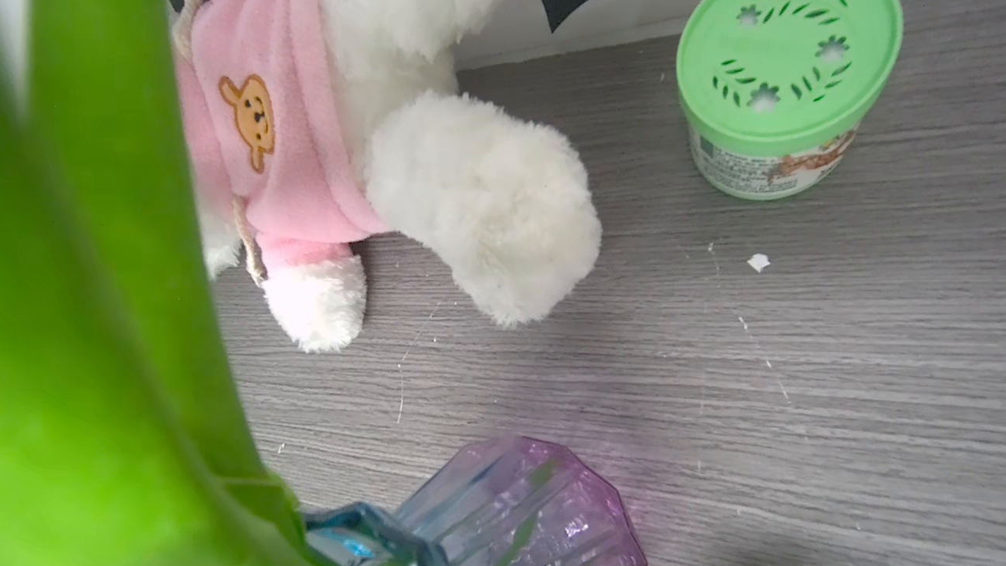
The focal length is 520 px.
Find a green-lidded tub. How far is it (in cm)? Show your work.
Pixel: (789, 44)
Endpoints: (692, 15), (862, 117)
Size in the image = sqrt((862 - 692)^2 + (117 - 15)^2) = 198 px
Actual size ≈ 6.8 cm
Depth = focal length * actual size / size in the image = 520 * 6.8 / 198 = 17.9 cm
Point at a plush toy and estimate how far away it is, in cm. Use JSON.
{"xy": [341, 145], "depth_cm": 22.6}
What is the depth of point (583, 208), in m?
0.184
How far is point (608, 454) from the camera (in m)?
0.231
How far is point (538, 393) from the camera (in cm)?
24.9
